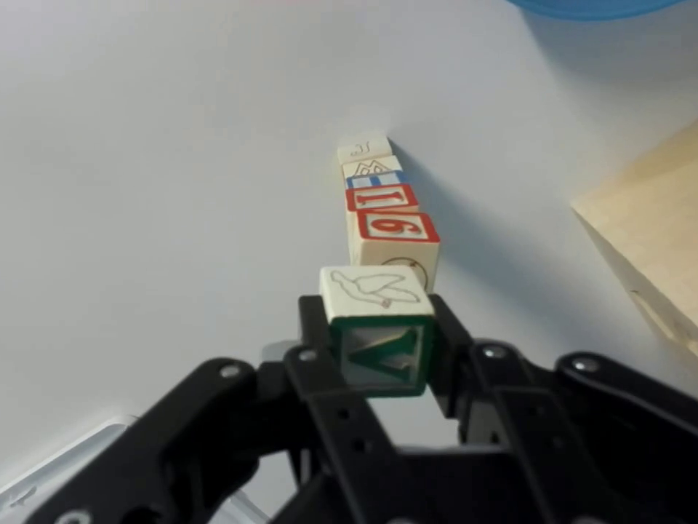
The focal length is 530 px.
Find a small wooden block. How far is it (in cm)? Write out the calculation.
Location: (376, 166)
Edges: (342, 171), (398, 162)
Span in the image = √((398 - 342)² + (171 - 162)²) = 57 px
True span ≈ 3.1 cm
Distance from the camera = focal length × true span / span in the image = 530 × 3.1 / 57 = 28.8 cm
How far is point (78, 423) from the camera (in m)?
0.469
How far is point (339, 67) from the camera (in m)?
0.308
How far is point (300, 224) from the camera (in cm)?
36.0
